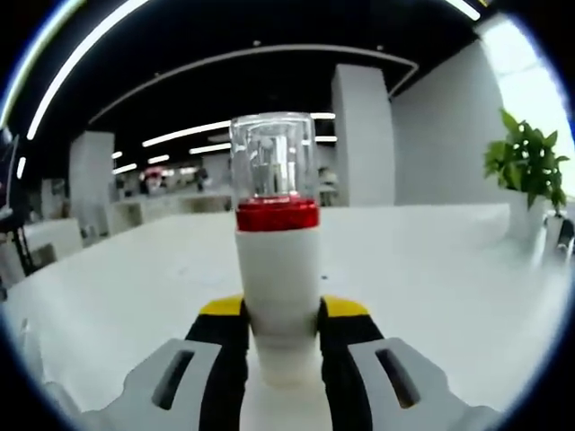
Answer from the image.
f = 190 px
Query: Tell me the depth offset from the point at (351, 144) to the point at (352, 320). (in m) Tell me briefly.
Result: -2.23 meters, approximately.
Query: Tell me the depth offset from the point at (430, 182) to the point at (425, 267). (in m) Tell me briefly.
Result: -2.03 meters, approximately.
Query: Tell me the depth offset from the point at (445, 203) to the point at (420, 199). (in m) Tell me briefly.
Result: 0.65 meters, approximately.
